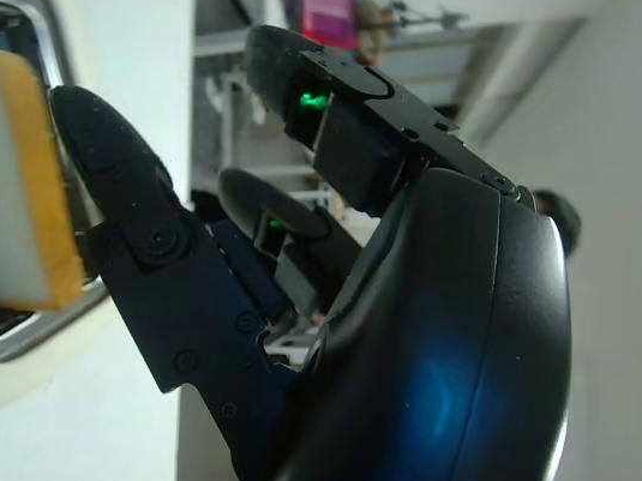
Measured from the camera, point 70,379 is 0.34 m away.
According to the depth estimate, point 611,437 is 2.14 m from the camera.
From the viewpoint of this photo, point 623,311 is 2.12 m away.
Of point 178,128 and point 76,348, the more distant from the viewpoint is point 178,128.
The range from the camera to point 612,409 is 2.15 m.
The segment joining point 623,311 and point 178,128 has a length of 2.61 m.
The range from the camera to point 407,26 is 2.16 m.
